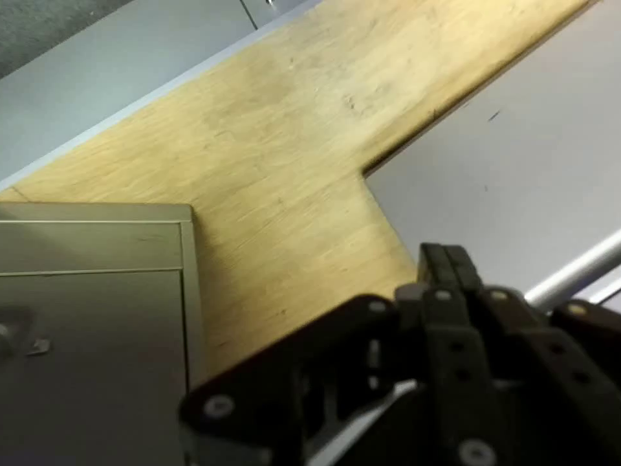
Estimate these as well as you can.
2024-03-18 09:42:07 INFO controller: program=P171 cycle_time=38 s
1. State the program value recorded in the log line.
The program recorded in the log line is P171.
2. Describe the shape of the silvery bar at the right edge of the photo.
It is a long, straight, rounded bar.
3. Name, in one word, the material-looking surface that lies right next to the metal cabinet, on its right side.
Wood
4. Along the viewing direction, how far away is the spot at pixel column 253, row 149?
approximately 567 mm
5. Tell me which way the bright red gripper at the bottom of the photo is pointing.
The gripper at the bottom isn't bright red but black, and it points up towards the top of the photo.
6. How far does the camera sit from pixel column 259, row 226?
approximately 634 mm
